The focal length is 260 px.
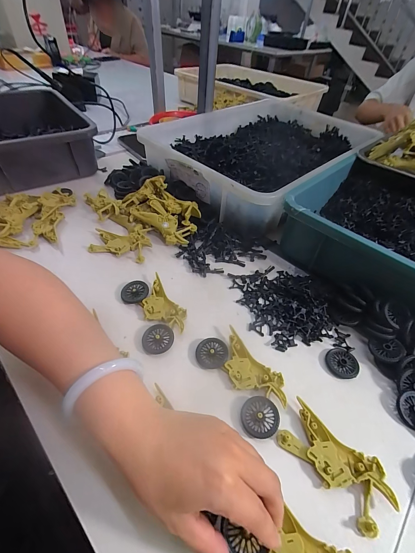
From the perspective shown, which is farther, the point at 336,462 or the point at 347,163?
the point at 347,163

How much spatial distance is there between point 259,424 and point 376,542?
12.1 cm

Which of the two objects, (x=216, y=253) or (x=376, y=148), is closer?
(x=216, y=253)

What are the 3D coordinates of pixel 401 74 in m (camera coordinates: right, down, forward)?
(0.606, -0.632, 0.819)

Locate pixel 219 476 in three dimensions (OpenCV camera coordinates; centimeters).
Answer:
(0.7, 12.4, 16.3)

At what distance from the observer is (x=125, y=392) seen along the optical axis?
20.3cm

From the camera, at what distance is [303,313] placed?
0.346 meters

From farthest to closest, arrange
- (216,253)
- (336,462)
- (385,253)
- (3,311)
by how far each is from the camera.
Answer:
(216,253) → (385,253) → (336,462) → (3,311)

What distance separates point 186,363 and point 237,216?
267 millimetres

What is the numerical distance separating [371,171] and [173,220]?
15.73 inches

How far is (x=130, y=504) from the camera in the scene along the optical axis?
221 millimetres

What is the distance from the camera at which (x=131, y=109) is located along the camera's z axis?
3.260ft

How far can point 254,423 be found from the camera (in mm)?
264

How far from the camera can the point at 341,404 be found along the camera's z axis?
0.959ft

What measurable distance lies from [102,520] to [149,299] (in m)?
0.221

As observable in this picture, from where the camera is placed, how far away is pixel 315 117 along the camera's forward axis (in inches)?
29.13

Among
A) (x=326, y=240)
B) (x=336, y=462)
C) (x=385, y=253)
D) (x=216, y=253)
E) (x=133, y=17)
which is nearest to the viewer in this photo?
(x=336, y=462)

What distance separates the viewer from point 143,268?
1.342 feet

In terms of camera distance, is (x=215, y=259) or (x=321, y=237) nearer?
(x=321, y=237)

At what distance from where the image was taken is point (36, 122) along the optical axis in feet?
2.212

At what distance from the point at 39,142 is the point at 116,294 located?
13.79 inches

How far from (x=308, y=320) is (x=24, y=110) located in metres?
0.836

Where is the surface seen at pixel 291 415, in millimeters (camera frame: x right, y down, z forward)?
(89, 147, 277)
